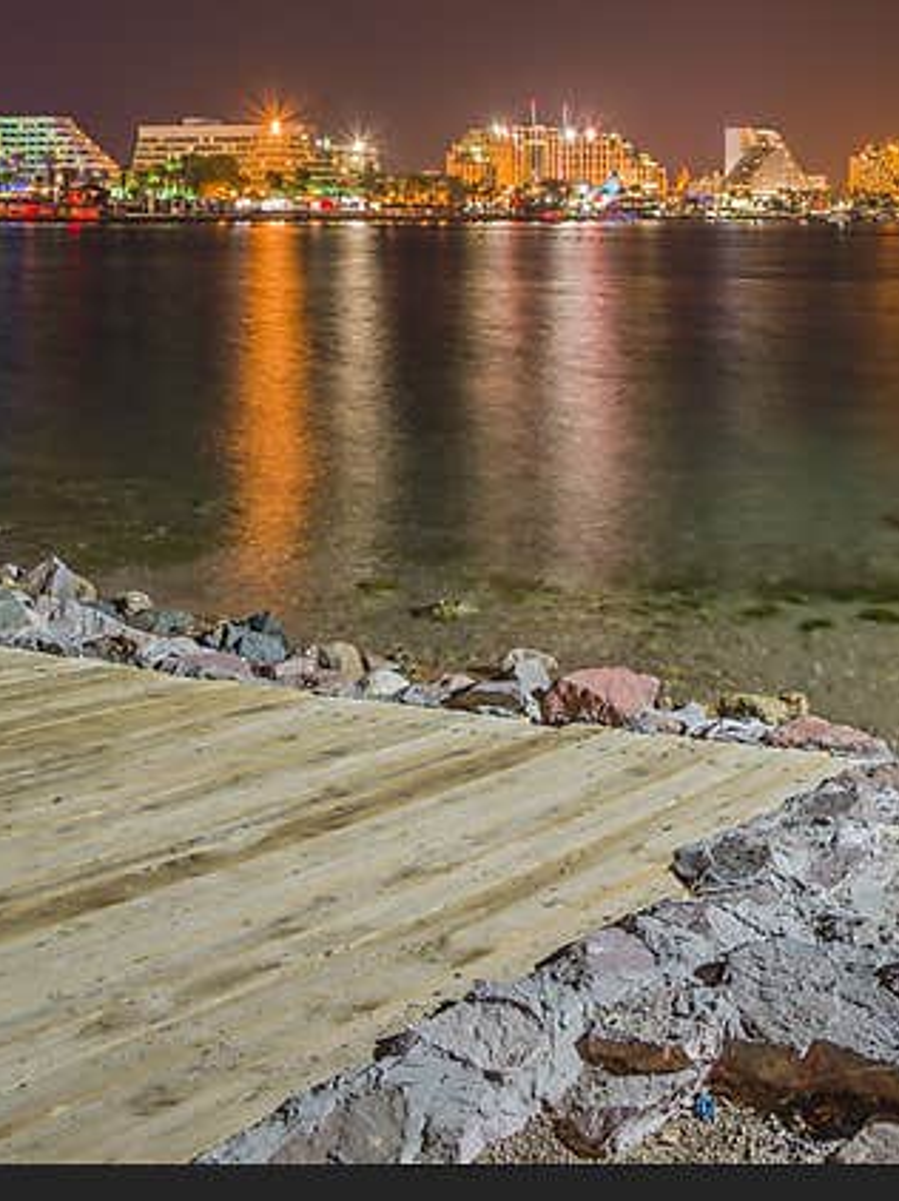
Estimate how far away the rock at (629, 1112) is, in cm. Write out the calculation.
Edges: (553, 1118), (691, 1106)
Actual size ≈ 34.7 cm
Apparent size = √((691 - 553)² + (1118 - 1106)²) = 139 px
Focal length ≈ 1530 px
Distance = focal length · actual size / apparent size = 1530 · 34.7 / 139 = 381.9 cm
